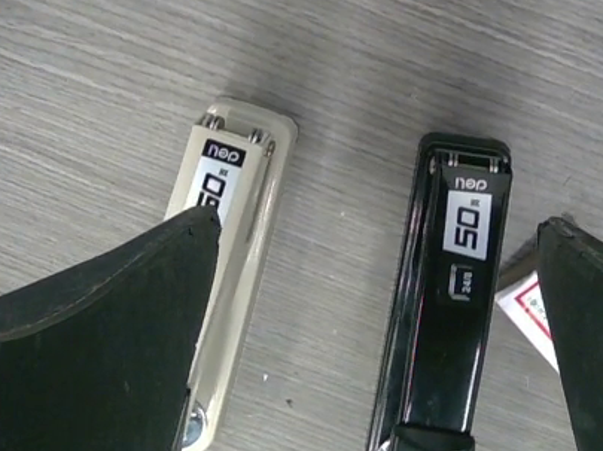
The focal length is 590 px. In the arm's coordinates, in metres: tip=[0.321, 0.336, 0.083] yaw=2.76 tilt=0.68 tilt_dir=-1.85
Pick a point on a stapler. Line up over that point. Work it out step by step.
Stapler: pixel (420, 445)
Where the gripper would land: (391, 170)
Error right in the picture ≈ 0.013 m
Error up in the picture ≈ -0.072 m
Picture right, in the arm's axes = (cos(yaw), sin(yaw)) = (cos(2.76), sin(2.76)) = (-0.928, 0.372)
Picture up, in the arm's axes = (-sin(yaw), cos(yaw)) = (-0.372, -0.928)
Move = error right × picture right + error up × picture up = 0.013 × (-0.928, 0.372) + (-0.072) × (-0.372, -0.928) = (0.015, 0.072) m
Goal = tip + move = (0.321, 0.336) + (0.015, 0.072) = (0.336, 0.408) m
Length of the move = √(0.015² + 0.072²) = 0.074 m
Lined up to begin with (within 0.02 m)? 0.074 ≥ 0.02, so no
